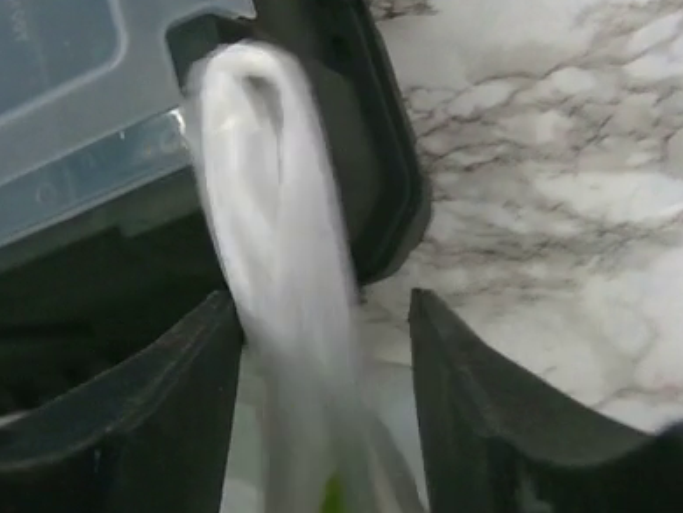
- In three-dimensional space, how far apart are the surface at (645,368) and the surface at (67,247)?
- 26.6 cm
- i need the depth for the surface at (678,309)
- 32.4 cm
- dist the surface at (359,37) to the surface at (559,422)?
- 20.8 cm
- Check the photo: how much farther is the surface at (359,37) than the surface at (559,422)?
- 18.0 cm
